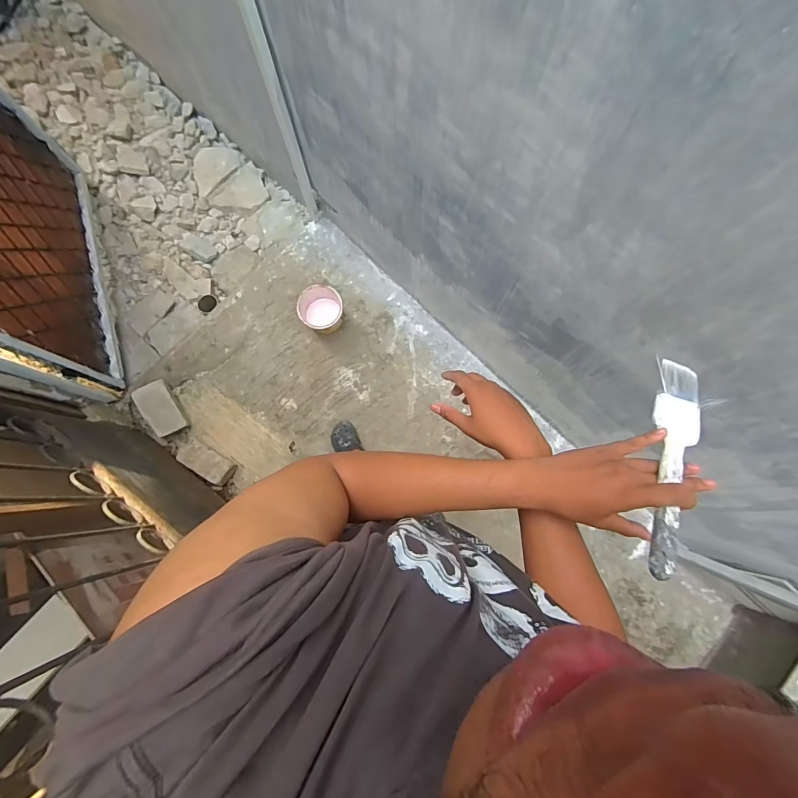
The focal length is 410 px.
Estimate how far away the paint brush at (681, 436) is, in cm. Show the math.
Edges: (678, 363), (670, 578)
Actual size across the view ≈ 22.8 cm
Size in the image = √((678 - 670)² + (578 - 363)²) = 215 px
Distance from the camera = focal length × actual size / size in the image = 410 × 22.8 / 215 = 43.5 cm
